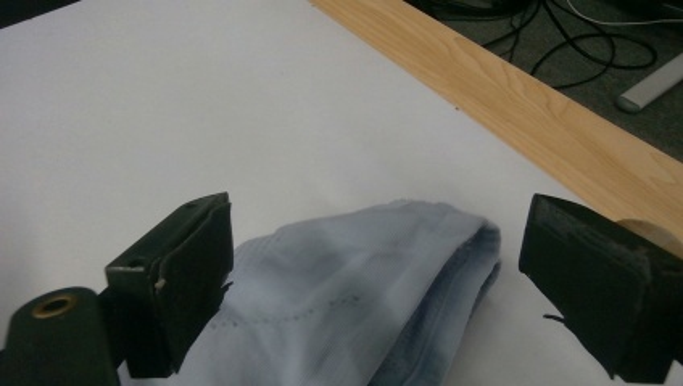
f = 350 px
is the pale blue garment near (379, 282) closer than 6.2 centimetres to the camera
Nope.
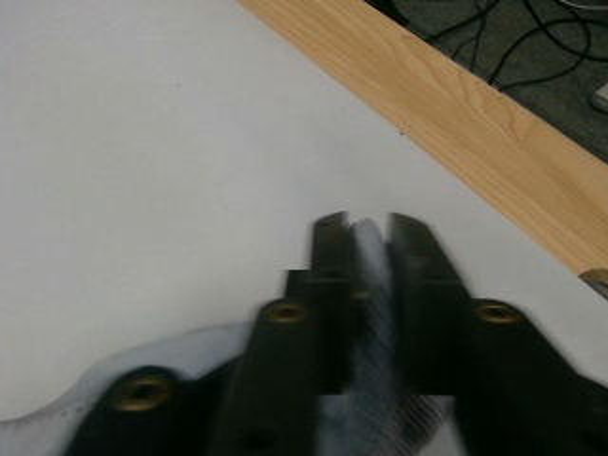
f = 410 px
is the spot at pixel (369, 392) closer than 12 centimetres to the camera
Yep.
